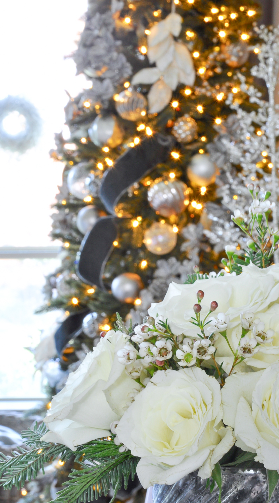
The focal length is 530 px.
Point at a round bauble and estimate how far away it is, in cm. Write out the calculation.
Pixel: (168, 197)
Edges: (147, 198), (187, 195)
Size in the image = sqrt((187 - 147)**2 + (198 - 195)**2) = 40 px
Actual size ~ 10.1 cm
Distance = focal length * actual size / size in the image = 530 * 10.1 / 40 = 133.8 cm
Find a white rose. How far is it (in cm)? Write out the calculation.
Pixel: (91, 396)
Edges: (63, 443), (126, 339)
Size in the image = sqrt((126 - 63)**2 + (443 - 339)**2) = 122 px
Actual size ~ 9.8 cm
Distance = focal length * actual size / size in the image = 530 * 9.8 / 122 = 42.6 cm
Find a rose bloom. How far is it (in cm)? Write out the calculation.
Pixel: (175, 426)
Edges: (146, 487), (203, 370)
Size in the image = sqrt((203 - 146)**2 + (487 - 370)**2) = 130 px
Actual size ~ 9.5 cm
Distance = focal length * actual size / size in the image = 530 * 9.5 / 130 = 38.7 cm
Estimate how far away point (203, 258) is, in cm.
145.7
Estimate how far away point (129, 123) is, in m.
1.47
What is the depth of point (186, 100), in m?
1.42
